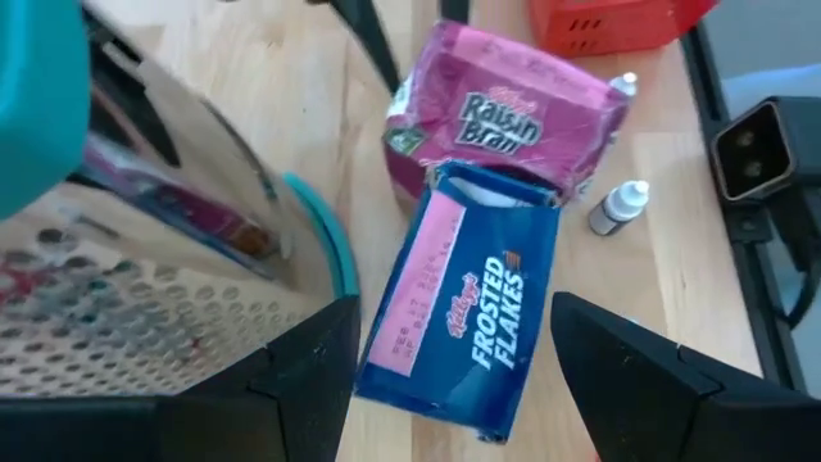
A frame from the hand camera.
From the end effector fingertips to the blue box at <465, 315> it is 0.4 centimeters.
